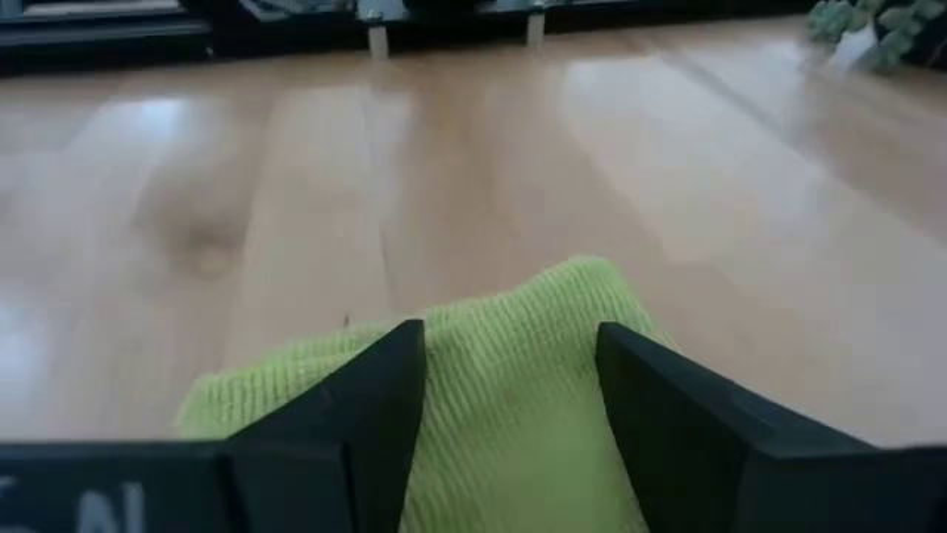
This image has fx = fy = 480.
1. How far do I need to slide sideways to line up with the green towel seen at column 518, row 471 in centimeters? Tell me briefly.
0.1 centimeters left to line up with the green towel.
